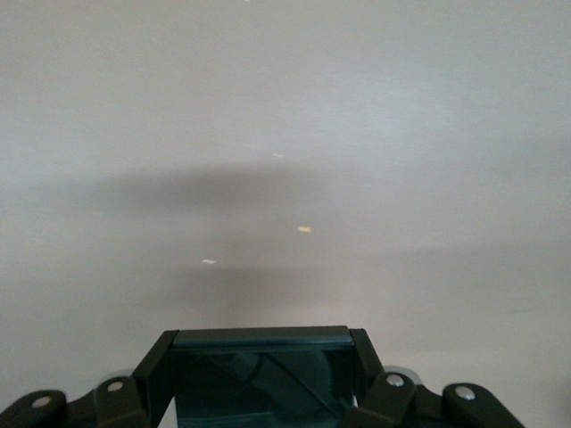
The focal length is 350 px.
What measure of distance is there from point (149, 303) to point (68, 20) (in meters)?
0.229

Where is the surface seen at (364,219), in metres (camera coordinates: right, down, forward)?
(0.062, 0.004, 0.277)

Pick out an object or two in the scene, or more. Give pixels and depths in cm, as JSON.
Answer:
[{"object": "black phone", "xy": [261, 374], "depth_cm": 13.6}]

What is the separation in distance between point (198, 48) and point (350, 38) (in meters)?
0.114

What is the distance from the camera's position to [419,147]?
0.874ft

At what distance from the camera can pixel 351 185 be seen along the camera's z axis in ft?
0.895

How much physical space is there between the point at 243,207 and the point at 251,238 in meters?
0.026

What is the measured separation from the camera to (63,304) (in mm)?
296

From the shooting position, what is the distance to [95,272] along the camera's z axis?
0.952 ft

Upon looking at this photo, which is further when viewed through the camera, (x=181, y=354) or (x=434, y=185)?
(x=434, y=185)

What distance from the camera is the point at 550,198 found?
0.271 metres

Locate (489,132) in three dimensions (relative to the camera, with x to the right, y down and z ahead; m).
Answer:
(0.155, -0.064, 0.263)

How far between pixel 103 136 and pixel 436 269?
288 mm

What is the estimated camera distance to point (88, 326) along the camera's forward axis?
0.299 meters

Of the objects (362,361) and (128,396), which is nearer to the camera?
(128,396)

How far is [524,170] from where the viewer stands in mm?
267

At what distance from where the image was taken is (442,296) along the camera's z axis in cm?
28.7

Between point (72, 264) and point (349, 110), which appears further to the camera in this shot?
point (72, 264)
